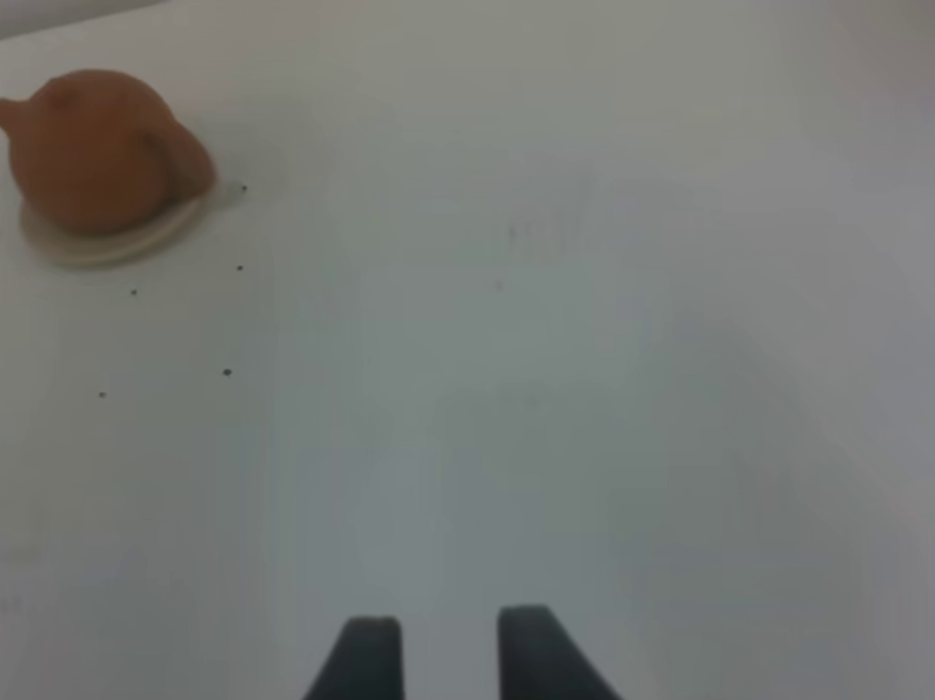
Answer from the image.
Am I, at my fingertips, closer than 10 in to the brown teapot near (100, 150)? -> no
